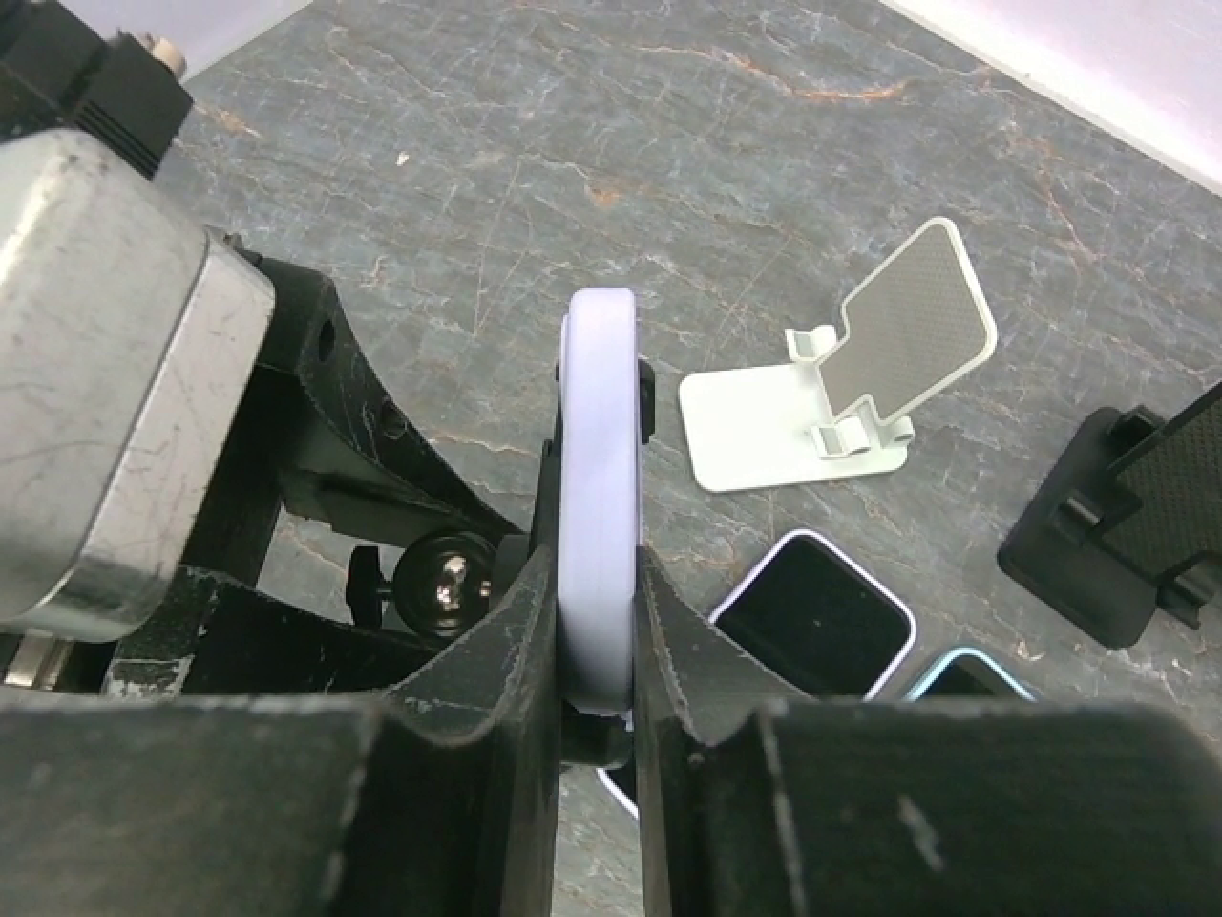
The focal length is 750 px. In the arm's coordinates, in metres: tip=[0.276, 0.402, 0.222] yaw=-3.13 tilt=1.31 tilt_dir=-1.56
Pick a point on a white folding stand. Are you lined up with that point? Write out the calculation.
White folding stand: at (839, 383)
Where the gripper would land if lowered straight down: (597, 564)
Offset right in the picture ≈ 0.113 m
Offset up in the picture ≈ 0.135 m
Picture right, in the arm's axes = (cos(yaw), sin(yaw)) = (cos(-3.13), sin(-3.13)) = (-1.000, -0.012)
Picture up, in the arm's axes = (-sin(yaw), cos(yaw)) = (0.012, -1.000)
Move = offset right × picture right + offset up × picture up = 0.113 × (-1.000, -0.012) + 0.135 × (0.012, -1.000) = (-0.111, -0.136) m
Target = tip + move = (0.276, 0.402) + (-0.111, -0.136) = (0.165, 0.266) m
Distance to move = √((-0.111)² + (-0.136)²) = 0.176 m
Lined up (within 0.02 m)? 0.176 ≥ 0.02, so no
